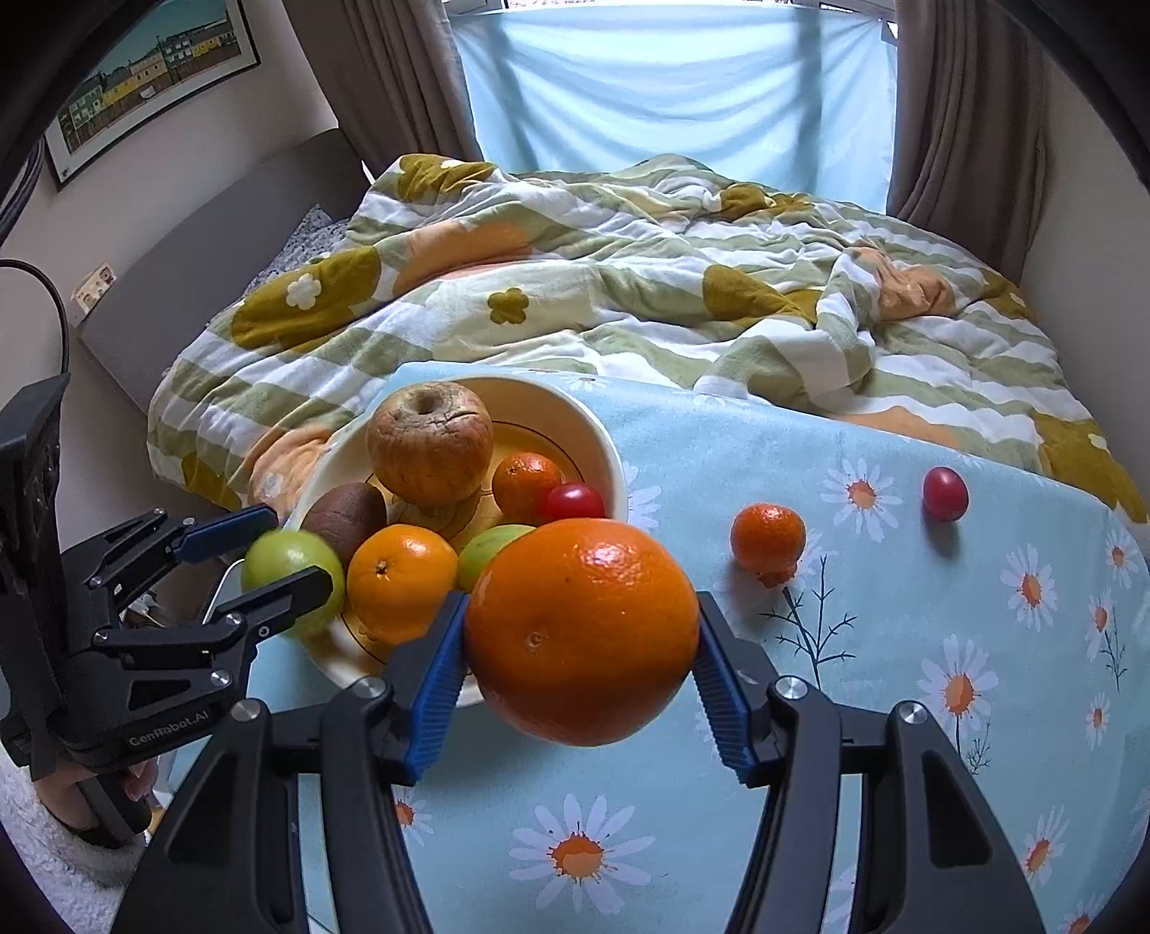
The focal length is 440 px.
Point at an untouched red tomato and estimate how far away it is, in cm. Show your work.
Location: (568, 501)
Opposite edges: (541, 503), (602, 499)
Span in the image = √((602 - 541)² + (503 - 499)²) = 61 px
Physical span ≈ 2.9 cm
Distance = focal length · physical span / span in the image = 440 · 2.9 / 61 = 20.9 cm
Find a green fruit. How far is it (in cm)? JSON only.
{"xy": [281, 552], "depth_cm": 16.9}
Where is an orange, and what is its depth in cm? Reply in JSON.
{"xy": [581, 627], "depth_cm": 8.6}
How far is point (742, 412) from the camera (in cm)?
26.9
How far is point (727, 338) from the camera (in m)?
0.567
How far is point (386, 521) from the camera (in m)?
0.245
